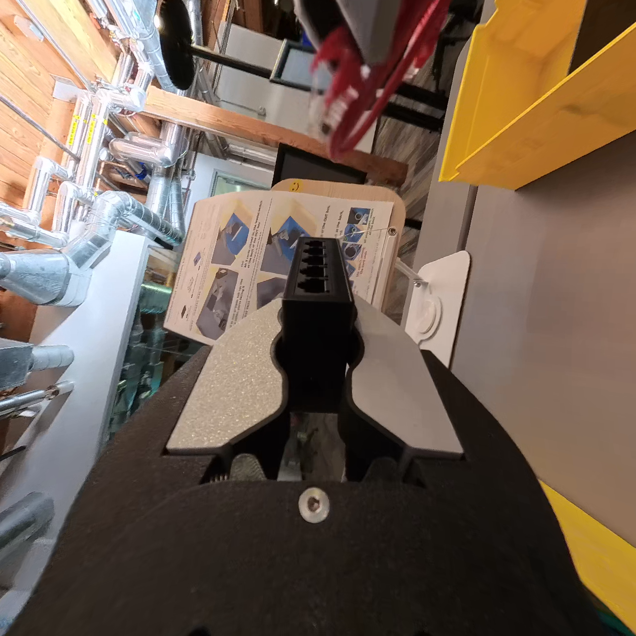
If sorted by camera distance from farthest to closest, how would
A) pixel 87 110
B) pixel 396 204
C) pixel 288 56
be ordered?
pixel 87 110 > pixel 288 56 > pixel 396 204

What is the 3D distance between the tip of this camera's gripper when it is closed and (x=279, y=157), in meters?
0.92

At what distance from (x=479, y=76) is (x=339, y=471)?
341.6cm

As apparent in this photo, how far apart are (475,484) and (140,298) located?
4.21 meters

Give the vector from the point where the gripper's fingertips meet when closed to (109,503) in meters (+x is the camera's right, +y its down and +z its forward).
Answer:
(-0.040, 0.045, -0.092)

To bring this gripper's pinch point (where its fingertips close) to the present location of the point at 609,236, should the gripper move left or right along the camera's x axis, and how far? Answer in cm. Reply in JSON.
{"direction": "right", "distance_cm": 26.2}

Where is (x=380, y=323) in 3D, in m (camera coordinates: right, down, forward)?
(0.025, 0.002, 0.107)

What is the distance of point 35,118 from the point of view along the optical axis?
7.679ft

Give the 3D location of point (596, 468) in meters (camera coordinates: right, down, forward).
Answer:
(0.221, 0.120, 0.212)

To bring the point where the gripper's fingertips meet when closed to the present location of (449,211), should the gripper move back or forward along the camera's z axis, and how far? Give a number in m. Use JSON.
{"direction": "forward", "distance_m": 0.373}

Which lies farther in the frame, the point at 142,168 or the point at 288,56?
the point at 142,168

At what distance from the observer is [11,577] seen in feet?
7.46

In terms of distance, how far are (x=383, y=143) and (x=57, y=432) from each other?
5.52 meters

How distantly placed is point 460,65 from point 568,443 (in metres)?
0.79

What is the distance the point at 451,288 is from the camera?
447 mm

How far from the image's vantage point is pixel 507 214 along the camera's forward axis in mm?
366

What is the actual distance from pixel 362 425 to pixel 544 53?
0.55 metres

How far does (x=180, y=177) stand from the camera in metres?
3.41

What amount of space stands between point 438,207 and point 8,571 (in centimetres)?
411.8

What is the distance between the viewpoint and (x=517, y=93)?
0.36m

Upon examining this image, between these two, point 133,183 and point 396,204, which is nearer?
point 396,204

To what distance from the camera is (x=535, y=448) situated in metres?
0.26

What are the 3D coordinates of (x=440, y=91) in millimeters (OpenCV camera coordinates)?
(1100, -2036, 2399)

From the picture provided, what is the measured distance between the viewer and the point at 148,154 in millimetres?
2758

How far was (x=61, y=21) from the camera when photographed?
1.86 metres

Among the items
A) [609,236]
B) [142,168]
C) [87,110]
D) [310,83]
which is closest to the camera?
[609,236]

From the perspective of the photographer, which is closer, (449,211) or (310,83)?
(449,211)
